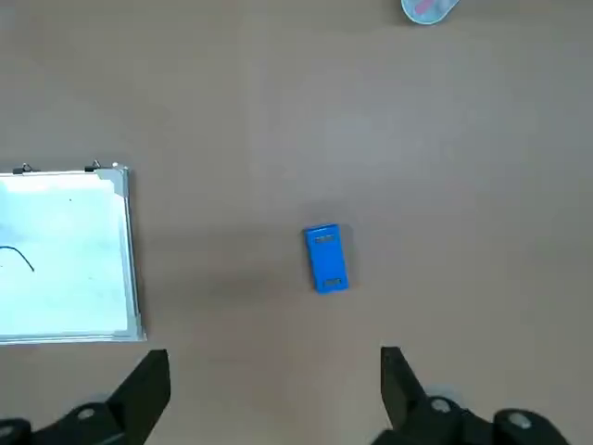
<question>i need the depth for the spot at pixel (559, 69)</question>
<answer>roughly 57.0 cm</answer>
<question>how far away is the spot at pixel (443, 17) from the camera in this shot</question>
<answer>roughly 54.3 cm</answer>
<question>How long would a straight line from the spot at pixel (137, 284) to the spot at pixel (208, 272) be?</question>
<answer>roughly 12.6 cm</answer>
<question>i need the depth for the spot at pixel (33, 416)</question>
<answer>roughly 65.0 cm</answer>
